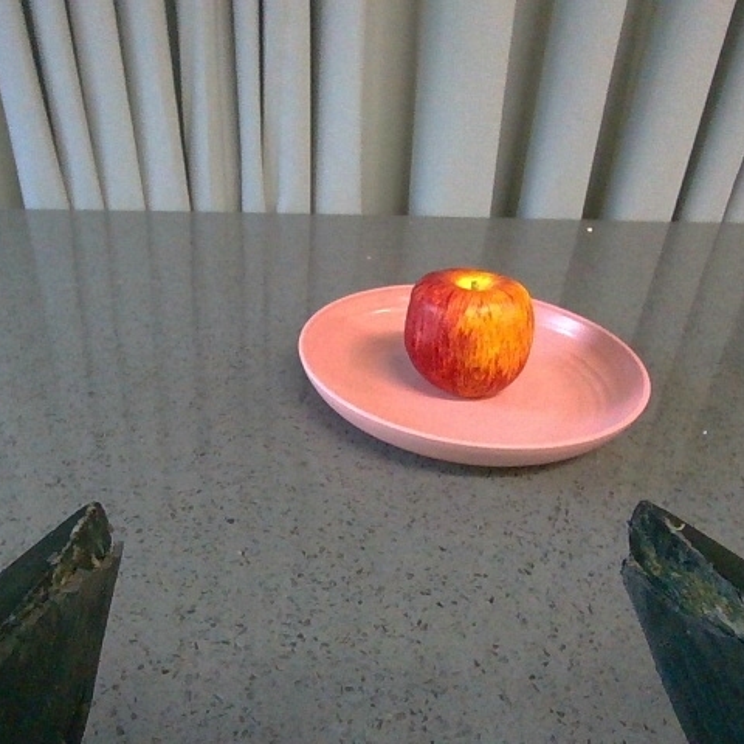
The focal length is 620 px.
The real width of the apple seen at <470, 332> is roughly 69 mm.
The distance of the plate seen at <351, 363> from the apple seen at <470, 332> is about 85 mm.
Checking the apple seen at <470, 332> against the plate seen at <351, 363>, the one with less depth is the apple.
